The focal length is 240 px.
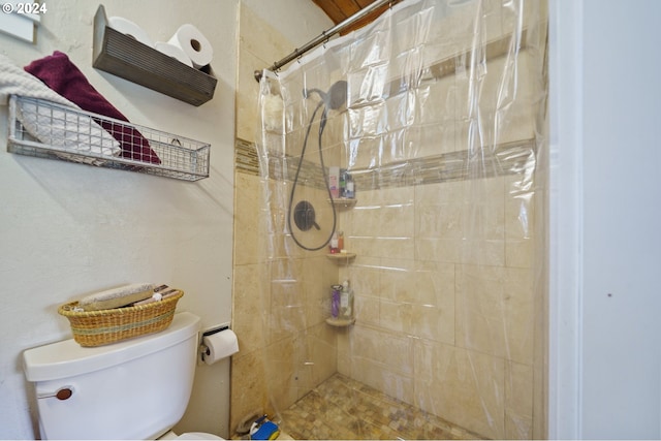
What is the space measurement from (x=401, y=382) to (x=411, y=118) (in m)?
1.27

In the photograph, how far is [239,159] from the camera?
1156mm

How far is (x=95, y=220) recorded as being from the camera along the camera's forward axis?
2.50 ft

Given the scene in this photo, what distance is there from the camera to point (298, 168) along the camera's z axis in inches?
50.4

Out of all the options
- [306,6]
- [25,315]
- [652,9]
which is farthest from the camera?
[306,6]

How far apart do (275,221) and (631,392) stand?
1.16 metres

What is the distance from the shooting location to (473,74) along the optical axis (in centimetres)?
83

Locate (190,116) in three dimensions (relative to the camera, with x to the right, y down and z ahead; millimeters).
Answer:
(-580, -433, 989)

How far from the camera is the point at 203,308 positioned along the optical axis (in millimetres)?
1021

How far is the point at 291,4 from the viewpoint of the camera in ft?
4.64

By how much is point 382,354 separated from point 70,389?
1.19 m

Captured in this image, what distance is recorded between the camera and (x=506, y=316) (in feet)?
2.76

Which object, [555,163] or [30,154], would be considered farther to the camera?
[30,154]

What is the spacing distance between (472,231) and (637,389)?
2.05 feet

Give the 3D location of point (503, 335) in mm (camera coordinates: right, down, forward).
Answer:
(614, 407, 847)

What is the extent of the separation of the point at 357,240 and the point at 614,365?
1042mm

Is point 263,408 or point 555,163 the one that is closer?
point 555,163

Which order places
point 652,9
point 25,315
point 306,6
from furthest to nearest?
1. point 306,6
2. point 25,315
3. point 652,9

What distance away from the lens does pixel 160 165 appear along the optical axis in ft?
2.54

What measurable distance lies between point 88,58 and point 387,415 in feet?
6.18

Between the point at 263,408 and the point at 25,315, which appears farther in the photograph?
the point at 263,408

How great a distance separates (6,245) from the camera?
2.05 ft

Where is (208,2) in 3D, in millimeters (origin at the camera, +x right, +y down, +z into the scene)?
(-534, -950, 1040)
